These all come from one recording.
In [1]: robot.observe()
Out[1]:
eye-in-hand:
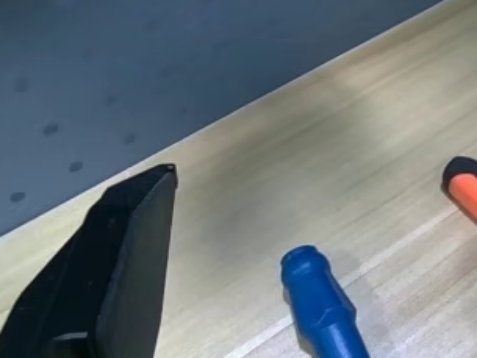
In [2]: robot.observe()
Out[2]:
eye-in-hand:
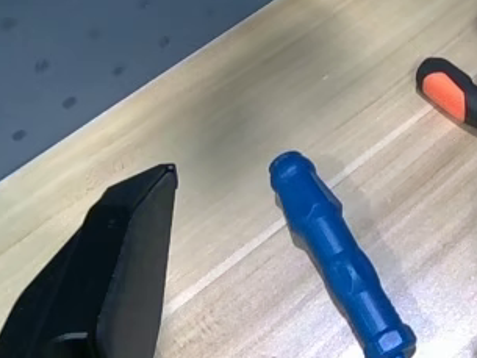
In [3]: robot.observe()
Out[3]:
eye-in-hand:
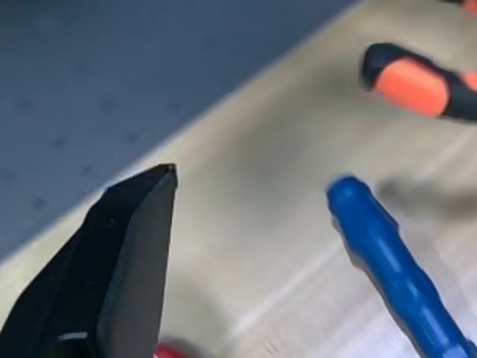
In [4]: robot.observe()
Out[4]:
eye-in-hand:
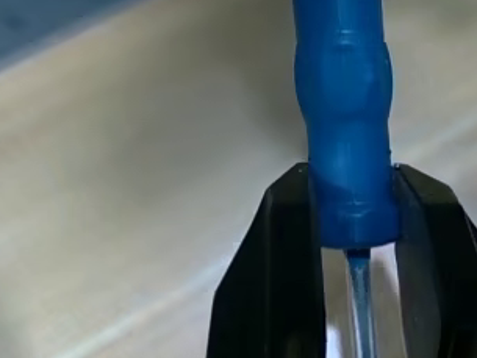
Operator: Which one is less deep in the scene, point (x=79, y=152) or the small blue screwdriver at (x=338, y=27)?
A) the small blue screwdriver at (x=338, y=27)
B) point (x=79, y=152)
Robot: A
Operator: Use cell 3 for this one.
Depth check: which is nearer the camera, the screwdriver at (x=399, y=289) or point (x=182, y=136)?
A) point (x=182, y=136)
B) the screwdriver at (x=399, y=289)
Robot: B
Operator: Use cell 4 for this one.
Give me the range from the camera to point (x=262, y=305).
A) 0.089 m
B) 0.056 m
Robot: A
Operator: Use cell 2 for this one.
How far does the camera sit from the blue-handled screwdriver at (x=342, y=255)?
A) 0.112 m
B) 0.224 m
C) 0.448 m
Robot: B
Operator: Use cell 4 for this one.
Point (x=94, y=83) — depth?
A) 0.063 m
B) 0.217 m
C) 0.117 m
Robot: B
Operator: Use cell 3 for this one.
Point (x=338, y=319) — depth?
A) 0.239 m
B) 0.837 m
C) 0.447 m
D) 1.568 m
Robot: A
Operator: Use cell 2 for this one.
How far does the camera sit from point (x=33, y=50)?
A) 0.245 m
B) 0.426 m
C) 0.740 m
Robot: A
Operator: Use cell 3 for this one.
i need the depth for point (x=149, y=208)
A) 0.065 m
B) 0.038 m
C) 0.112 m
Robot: C
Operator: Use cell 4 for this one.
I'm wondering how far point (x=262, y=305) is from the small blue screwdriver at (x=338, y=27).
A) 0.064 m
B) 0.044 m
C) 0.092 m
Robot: A
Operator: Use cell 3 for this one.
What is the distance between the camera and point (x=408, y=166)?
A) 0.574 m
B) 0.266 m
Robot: B
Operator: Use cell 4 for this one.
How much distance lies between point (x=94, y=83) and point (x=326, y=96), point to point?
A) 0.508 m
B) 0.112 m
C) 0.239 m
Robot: B
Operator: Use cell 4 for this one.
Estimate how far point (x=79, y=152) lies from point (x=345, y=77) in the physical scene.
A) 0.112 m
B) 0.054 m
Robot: A
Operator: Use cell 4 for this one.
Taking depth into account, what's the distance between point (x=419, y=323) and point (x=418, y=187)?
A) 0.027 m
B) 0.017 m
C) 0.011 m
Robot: A
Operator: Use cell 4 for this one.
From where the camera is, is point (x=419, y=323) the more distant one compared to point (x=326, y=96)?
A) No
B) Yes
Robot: A
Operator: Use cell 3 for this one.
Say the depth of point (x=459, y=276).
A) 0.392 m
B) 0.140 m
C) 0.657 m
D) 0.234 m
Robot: D
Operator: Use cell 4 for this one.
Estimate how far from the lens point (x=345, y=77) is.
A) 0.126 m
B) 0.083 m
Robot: A
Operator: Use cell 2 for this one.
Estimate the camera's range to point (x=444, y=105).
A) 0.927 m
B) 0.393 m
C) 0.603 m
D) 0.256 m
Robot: D
